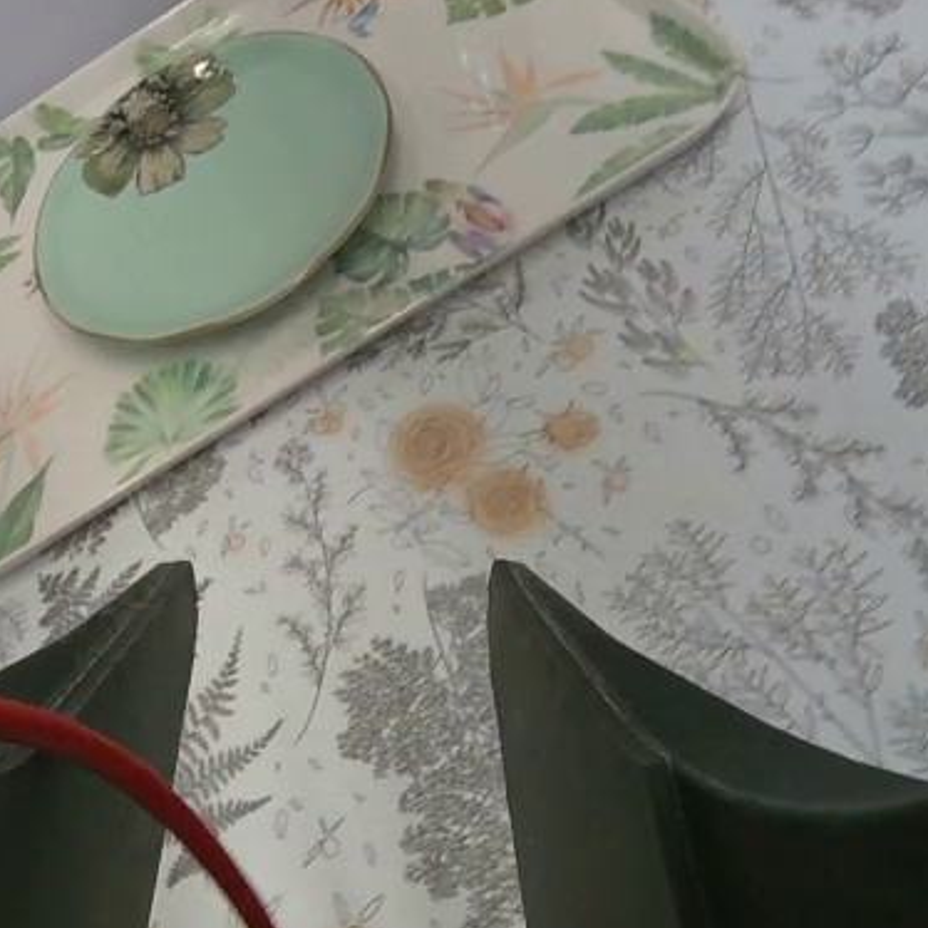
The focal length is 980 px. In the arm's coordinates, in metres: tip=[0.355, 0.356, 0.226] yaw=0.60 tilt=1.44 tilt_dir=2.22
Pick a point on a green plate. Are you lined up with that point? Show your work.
Green plate: at (229, 172)
Where the gripper would land if lowered vertically: (563, 841)
Gap right in the image ≈ -0.129 m
Gap up in the image ≈ 0.331 m
Image right, in the arm's axes = (cos(yaw), sin(yaw)) = (cos(0.60), sin(0.60)) = (0.825, 0.565)
Image up, in the arm's axes = (-sin(yaw), cos(yaw)) = (-0.565, 0.825)
Move = gap right × image right + gap up × image up = -0.129 × (0.825, 0.565) + 0.331 × (-0.565, 0.825) = (-0.293, 0.200) m
New position = tip + move = (0.355, 0.356) + (-0.293, 0.200) = (0.062, 0.556) m
Distance to move = √((-0.293)² + 0.200²) = 0.355 m
Lined up (within 0.02 m)? 0.355 ≥ 0.02, so no
